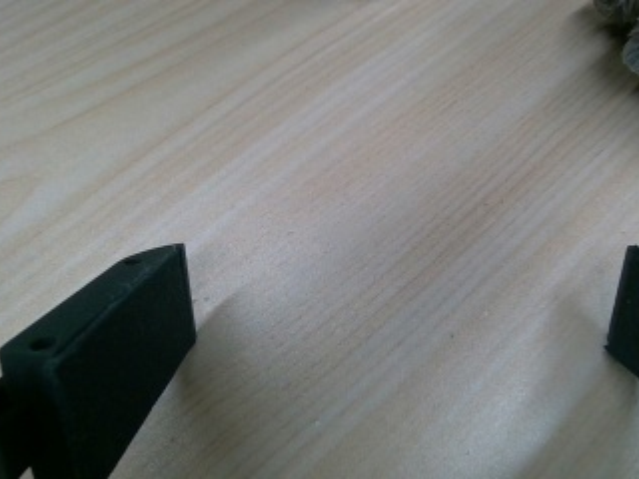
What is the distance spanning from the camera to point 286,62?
0.138 m

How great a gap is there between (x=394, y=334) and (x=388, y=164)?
0.047m

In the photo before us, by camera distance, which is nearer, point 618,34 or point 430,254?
point 430,254

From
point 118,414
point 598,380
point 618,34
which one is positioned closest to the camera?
point 118,414

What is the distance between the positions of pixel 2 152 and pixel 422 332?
0.126m

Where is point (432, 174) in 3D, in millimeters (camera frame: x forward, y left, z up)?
(115, -31, 18)

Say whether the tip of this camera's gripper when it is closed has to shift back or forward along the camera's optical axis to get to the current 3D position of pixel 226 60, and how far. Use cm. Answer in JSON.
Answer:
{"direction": "forward", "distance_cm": 2.9}

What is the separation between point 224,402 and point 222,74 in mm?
97

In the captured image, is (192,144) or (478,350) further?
(192,144)

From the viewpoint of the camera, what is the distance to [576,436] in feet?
0.278

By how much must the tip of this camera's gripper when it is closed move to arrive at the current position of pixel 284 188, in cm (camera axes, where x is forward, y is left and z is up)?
(0.6, 3.0, 2.1)

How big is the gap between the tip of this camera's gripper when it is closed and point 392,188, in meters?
0.021

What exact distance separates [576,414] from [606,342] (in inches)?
0.72

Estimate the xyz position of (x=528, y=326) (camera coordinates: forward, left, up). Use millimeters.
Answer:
(95, -48, -20)

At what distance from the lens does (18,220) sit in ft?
0.396

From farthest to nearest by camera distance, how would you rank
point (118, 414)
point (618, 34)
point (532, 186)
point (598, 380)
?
point (618, 34)
point (532, 186)
point (598, 380)
point (118, 414)

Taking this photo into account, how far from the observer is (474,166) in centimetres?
11.5

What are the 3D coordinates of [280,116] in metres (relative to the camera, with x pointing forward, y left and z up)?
(0.129, 0.011, 0.036)

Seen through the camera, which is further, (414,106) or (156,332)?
(414,106)

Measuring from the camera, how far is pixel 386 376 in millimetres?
94

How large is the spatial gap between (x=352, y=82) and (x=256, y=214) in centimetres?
5.2

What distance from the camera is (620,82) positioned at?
0.124m

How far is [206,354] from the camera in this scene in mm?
100

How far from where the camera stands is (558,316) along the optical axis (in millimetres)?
96

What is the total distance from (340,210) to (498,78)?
0.066 metres

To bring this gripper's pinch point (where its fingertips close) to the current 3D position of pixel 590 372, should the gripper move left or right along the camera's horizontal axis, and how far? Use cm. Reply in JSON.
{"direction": "right", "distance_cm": 3.9}

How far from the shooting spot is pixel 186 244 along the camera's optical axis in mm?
113
